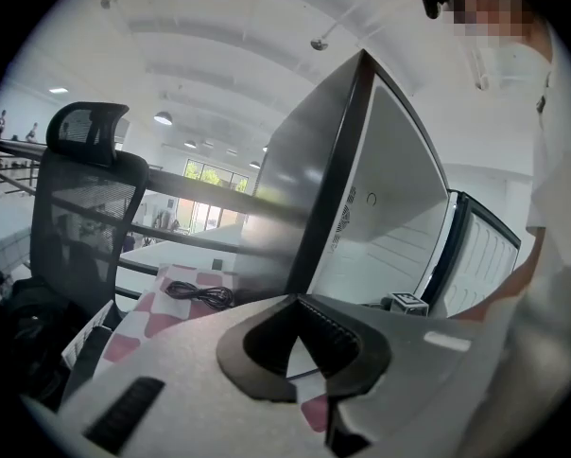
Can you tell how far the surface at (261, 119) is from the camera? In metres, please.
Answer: 3.443 metres
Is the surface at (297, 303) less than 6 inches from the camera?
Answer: yes
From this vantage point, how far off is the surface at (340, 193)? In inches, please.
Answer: 4.2 inches
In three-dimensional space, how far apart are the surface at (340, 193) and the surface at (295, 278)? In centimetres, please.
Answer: 8.0 centimetres
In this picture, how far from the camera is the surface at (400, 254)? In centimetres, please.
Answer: 34.5 centimetres
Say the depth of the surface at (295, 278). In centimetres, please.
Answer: 11.9 centimetres
